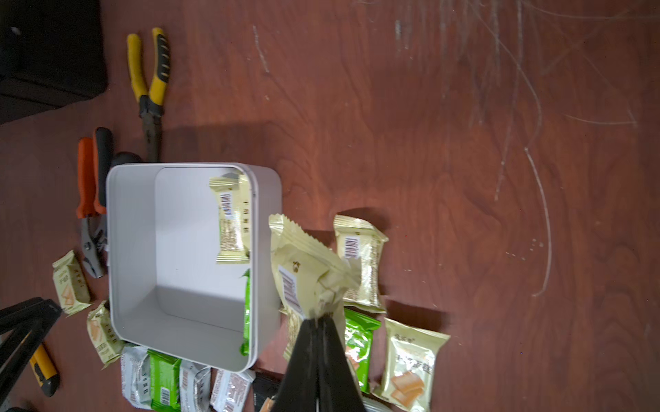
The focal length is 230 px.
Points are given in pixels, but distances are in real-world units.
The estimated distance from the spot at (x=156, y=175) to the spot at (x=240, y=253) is 0.170 m.
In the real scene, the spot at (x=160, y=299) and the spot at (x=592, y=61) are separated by 0.507 m, point to point.
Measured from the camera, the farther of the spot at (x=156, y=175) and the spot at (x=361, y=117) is the spot at (x=156, y=175).
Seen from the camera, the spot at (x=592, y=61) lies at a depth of 0.181 m.
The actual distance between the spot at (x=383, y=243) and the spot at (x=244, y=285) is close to 0.171 m.
